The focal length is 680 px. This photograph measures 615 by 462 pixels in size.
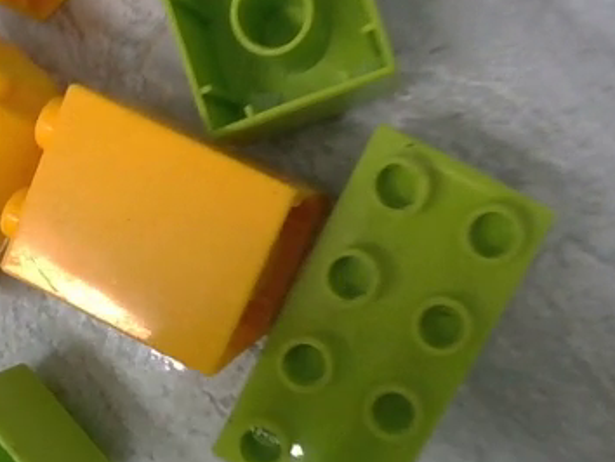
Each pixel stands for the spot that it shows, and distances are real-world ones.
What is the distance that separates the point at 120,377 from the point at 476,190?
82 millimetres

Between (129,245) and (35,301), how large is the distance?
50mm

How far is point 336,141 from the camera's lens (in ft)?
0.422

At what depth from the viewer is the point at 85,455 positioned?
0.133 metres

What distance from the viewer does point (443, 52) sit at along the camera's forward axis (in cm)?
12.4

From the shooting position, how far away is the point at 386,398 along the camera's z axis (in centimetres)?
10.9

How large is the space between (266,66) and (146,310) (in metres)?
0.048

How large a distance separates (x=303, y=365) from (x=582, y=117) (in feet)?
0.217

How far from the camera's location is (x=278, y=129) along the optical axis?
12.3 cm

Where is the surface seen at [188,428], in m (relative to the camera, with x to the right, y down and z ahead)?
(-0.024, 0.040, 0.137)

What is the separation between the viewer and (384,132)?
108 millimetres

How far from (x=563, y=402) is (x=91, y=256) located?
8.8 cm

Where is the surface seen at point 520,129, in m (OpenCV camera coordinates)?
(0.039, -0.018, 0.122)

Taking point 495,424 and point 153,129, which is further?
point 495,424

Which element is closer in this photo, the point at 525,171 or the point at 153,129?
the point at 153,129

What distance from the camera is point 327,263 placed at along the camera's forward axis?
10.7 cm

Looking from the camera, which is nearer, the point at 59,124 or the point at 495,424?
the point at 59,124

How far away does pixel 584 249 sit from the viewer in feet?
0.397

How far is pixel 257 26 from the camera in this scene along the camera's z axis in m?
0.116

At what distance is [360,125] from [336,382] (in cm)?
4.8

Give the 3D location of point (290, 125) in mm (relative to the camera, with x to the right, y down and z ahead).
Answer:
(-3, -19, 123)
